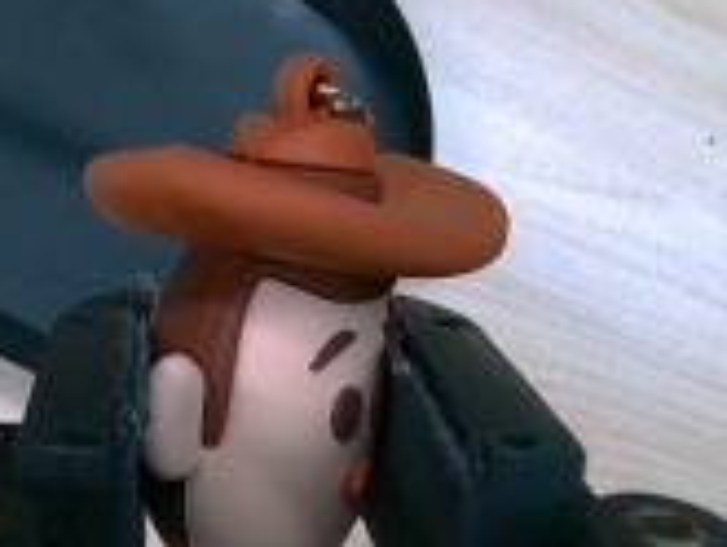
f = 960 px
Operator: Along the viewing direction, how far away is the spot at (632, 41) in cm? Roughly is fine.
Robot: 32
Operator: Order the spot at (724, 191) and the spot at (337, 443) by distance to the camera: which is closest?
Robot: spot at (337, 443)
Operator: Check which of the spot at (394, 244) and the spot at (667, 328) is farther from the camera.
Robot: spot at (667, 328)
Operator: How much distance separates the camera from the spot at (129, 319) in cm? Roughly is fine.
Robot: 9
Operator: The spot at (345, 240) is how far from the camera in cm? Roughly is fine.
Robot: 8
